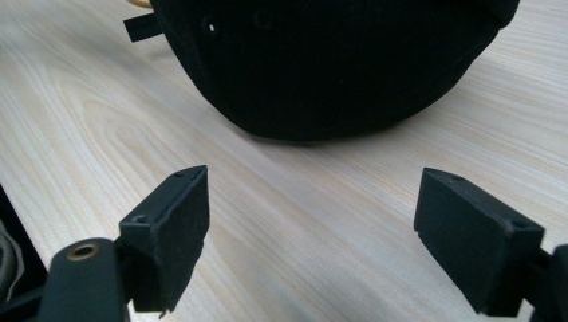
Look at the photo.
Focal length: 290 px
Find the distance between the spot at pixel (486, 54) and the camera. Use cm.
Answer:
Roughly 22.9 cm from the viewpoint.
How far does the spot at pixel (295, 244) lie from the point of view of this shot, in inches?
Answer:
Roughly 5.4 in.
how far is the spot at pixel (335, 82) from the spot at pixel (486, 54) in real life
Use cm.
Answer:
The distance is about 17.7 cm.
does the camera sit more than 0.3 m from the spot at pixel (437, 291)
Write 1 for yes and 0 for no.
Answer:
0
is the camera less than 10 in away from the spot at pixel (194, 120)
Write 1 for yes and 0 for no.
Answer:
1
